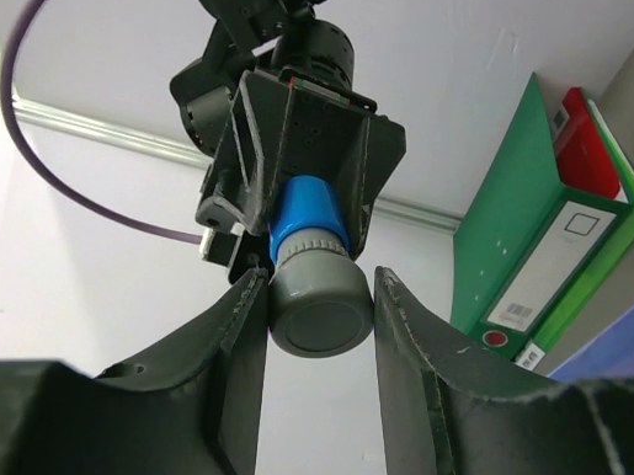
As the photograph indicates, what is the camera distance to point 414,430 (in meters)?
0.08

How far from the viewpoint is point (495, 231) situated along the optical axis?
0.61 metres

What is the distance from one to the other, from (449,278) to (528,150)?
280 millimetres

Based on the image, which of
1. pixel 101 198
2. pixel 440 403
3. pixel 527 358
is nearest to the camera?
pixel 440 403

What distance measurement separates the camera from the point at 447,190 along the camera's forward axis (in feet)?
2.72

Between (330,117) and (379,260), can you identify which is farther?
(379,260)

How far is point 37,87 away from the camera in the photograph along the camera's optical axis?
0.87 m

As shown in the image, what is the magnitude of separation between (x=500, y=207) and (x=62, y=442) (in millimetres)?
650

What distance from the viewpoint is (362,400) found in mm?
644

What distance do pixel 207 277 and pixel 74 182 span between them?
30.1cm

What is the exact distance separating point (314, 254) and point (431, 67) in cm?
62.0

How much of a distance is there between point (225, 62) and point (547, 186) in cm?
34.6

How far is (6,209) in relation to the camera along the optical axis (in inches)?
29.59

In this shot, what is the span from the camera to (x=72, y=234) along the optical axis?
742 mm

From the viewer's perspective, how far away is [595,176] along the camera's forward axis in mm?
540

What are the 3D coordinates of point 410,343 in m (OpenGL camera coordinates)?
(0.017, -0.019, -0.089)

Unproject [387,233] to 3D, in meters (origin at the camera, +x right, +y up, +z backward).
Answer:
(0.123, 0.008, -0.844)

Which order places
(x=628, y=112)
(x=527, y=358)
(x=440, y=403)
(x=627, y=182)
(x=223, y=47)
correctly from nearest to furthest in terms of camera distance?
(x=440, y=403) < (x=223, y=47) < (x=627, y=182) < (x=628, y=112) < (x=527, y=358)

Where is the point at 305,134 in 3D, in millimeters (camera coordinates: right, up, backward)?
(-5, 50, -231)

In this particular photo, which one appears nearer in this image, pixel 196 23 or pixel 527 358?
pixel 527 358

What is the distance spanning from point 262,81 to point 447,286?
0.64m

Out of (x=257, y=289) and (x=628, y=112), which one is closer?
(x=257, y=289)

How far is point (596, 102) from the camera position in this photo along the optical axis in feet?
2.17
